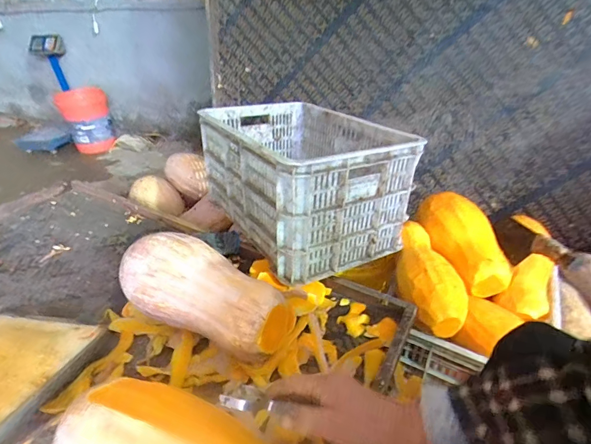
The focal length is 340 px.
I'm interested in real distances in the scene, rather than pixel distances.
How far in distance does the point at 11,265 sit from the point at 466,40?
1.631 metres

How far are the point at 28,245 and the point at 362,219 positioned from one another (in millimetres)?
927

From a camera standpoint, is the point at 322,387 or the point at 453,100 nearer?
the point at 322,387

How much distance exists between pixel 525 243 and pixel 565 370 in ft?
2.307

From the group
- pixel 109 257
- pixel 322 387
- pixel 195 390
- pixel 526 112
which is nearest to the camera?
pixel 322 387

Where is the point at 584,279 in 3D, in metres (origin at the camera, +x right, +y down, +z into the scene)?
(0.926, 0.184, 1.101)

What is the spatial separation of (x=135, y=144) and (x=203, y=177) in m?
1.642

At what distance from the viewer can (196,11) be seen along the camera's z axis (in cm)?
228.1

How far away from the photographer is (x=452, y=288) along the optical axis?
0.742m

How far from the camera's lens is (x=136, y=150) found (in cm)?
255.8

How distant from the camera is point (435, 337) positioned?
2.441 feet

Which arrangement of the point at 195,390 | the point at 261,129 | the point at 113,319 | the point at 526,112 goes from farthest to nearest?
the point at 526,112 > the point at 261,129 > the point at 113,319 > the point at 195,390

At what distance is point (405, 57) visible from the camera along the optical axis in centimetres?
136.1

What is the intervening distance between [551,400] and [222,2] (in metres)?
1.789

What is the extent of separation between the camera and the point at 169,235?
2.189 feet

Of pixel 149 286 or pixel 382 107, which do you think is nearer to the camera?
pixel 149 286

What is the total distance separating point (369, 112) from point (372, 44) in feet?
0.886

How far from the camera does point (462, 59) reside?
1307 mm

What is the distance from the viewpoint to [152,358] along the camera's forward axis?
0.635 metres

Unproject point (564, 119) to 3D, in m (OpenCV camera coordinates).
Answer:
(1.017, -0.385, 1.299)

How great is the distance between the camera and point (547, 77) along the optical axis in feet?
4.208

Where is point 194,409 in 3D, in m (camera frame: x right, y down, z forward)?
(-0.119, 0.220, 0.406)

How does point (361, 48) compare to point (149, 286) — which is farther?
point (361, 48)
